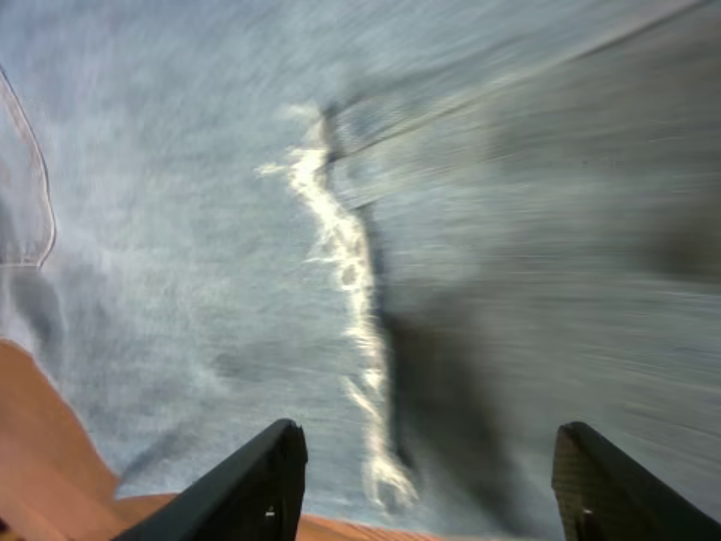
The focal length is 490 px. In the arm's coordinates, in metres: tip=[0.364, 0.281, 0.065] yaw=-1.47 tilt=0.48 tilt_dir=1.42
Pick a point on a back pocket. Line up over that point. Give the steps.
Back pocket: at (3, 226)
Spot straight below the gripper: (528, 318)
Error right in the picture ≈ -0.343 m
Error up in the picture ≈ -0.010 m (measured parallel to the ground, though from here the point appears above the landing spot)
Picture right, in the arm's axes = (cos(yaw), sin(yaw)) = (cos(-1.47), sin(-1.47)) = (0.101, -0.995)
Picture up, in the arm's axes = (-sin(yaw), cos(yaw)) = (0.995, 0.101)
Move = error right * picture right + error up * picture up = -0.343 * (0.101, -0.995) + (-0.010) * (0.995, 0.101) = (-0.045, 0.340) m
Goal = tip + move = (0.364, 0.281) + (-0.045, 0.340) = (0.319, 0.621) m
Distance to move = sqrt((-0.045)^2 + 0.340^2) = 0.343 m
Lined up before moving (within 0.02 m)? 0.343 >= 0.02, so no
